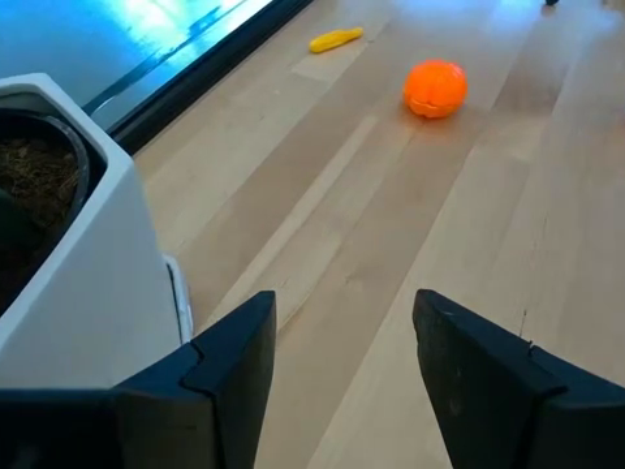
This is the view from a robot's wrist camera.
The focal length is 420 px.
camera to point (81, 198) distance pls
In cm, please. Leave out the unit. 14.0
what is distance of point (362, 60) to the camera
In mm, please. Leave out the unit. 422
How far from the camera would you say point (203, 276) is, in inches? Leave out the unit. 10.9
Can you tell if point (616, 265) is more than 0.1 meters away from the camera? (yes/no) yes
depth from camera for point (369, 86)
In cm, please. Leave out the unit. 39.5
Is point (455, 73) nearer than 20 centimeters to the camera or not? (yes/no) no
